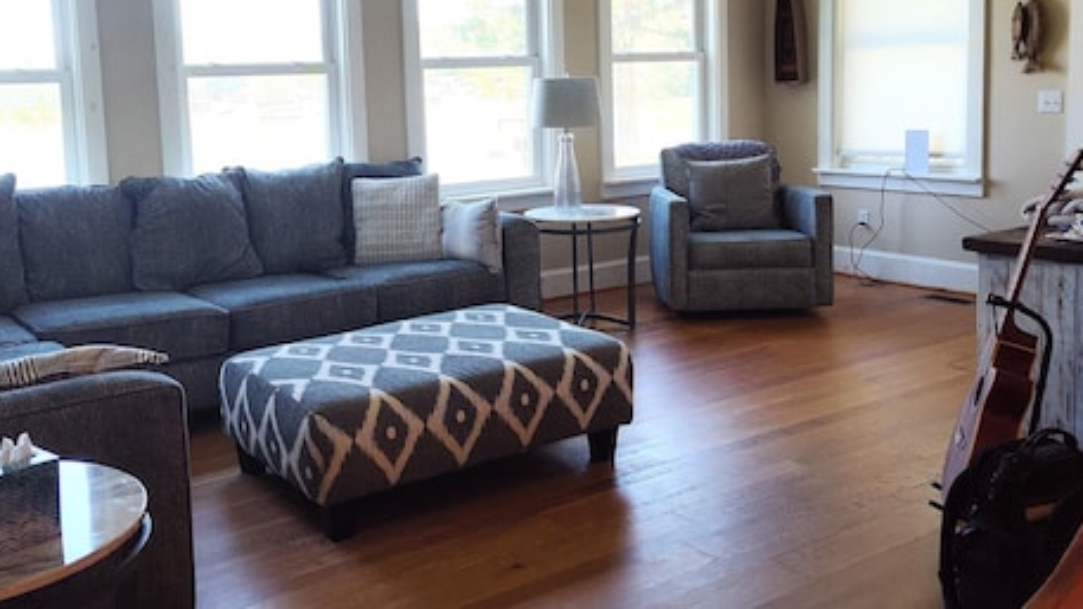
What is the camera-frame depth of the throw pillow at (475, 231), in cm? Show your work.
Opposite edges: (492, 198), (492, 273)
Physical size parallel to the image plane ≈ 33.4 cm
Apparent size = 273 - 198 = 75 px
Focal length ≈ 1020 px
Distance = focal length * physical size / apparent size = 1020 * 33.4 / 75 = 454.2 cm
